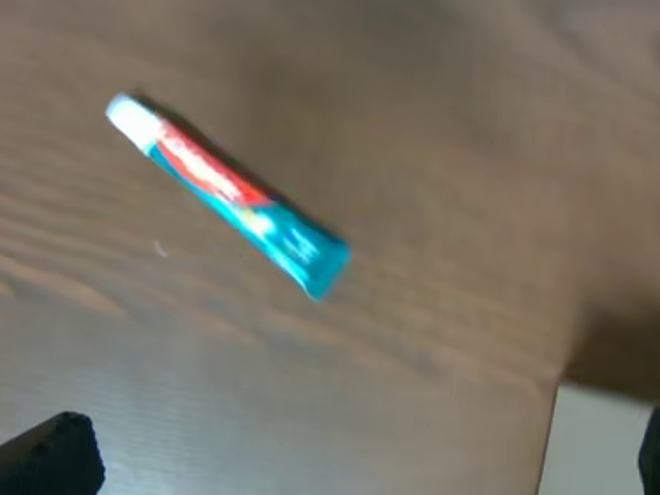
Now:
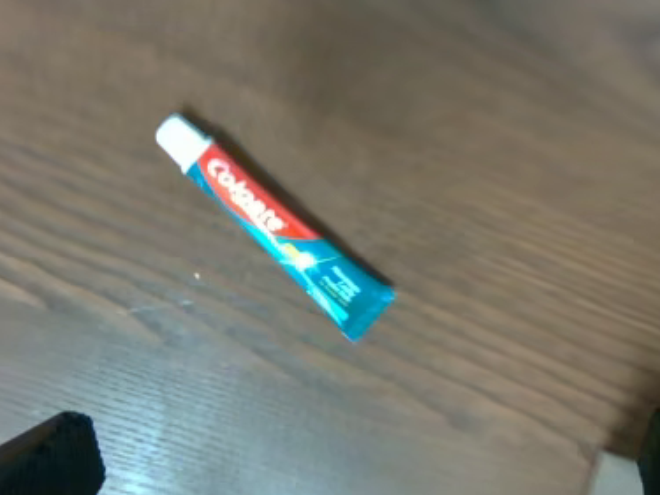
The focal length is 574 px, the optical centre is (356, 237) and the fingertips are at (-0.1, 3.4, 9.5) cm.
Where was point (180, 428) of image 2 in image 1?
[153, 401]
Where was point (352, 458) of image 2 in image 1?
[327, 414]
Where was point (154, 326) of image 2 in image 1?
[119, 302]
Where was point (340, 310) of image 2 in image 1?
[301, 271]
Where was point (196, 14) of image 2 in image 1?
[136, 9]
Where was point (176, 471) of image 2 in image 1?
[153, 444]
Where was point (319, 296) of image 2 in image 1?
[280, 259]
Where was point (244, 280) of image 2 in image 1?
[205, 249]
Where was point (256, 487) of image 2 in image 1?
[233, 450]
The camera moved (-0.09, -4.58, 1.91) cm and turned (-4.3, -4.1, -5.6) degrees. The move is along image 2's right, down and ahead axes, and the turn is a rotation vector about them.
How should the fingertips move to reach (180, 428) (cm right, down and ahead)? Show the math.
In image 1: (153, 401)
Lens distortion: small
With the camera's turn undone = (153, 401) rotated by (4.3, 4.1, 5.6) degrees = (189, 335)
Parallax in y = 335 - 428 = -93 px
Pixels from centre = 335 - 237 = 98 px
Depth = (focal length · move down - pixels from centre · move ahead) / parallax = (574 · (-4.58) - 98 · 1.91) / (-93) = (-2628.92 - 187.18) / (-93) = -2816.1 / (-93) = 30.3 cm
Right of the camera ≈ -9.4 cm
Down from the camera ≈ 10.2 cm
Offset = (right, down, depth) - fingertips = (-9.4, 10.2, 30.3) - (-0.1, 3.4, 9.5) = (-9.3, 6.8, 20.8) cm
Between the fingers? no
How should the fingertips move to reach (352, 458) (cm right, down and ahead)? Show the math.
In image 1: (327, 414)
Lens distortion: small
With the camera's turn undone = (327, 414) rotated by (4.3, 4.1, 5.6) degrees = (354, 366)
Parallax in y = 366 - 458 = -92 px
Pixels from centre = 366 - 237 = 129 px
Depth = (focal length · move down - pixels from centre · move ahead) / parallax = (574 · (-4.58) - 129 · 1.91) / (-92) = (-2628.92 - 246.39) / (-92) = -2875.31 / (-92) = 31.3 cm
Right of the camera = (x - centre x) · depth / focal length = (352 - 356) · 31.3 / 574 = -0.2 cm
Down from the camera = (y - centre y) · depth / focal length = (458 - 237) · 31.3 / 574 = 12.1 cm
Offset = (right, down, depth) - fingertips = (-0.2, 12.1, 31.3) - (-0.1, 3.4, 9.5) = (-0.1, 8.7, 21.8) cm
Between the fingers? no
